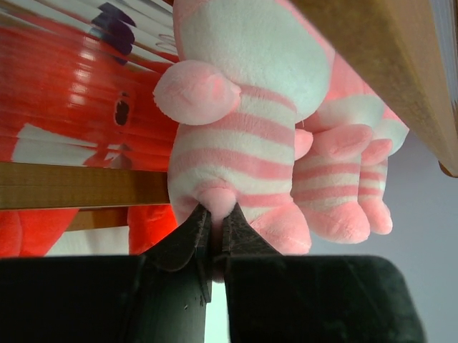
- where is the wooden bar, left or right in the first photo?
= left
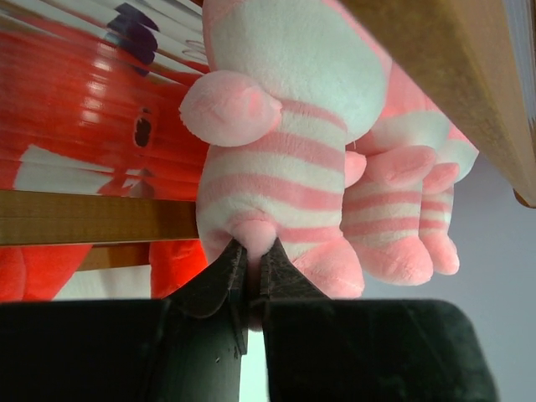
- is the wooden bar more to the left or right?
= left
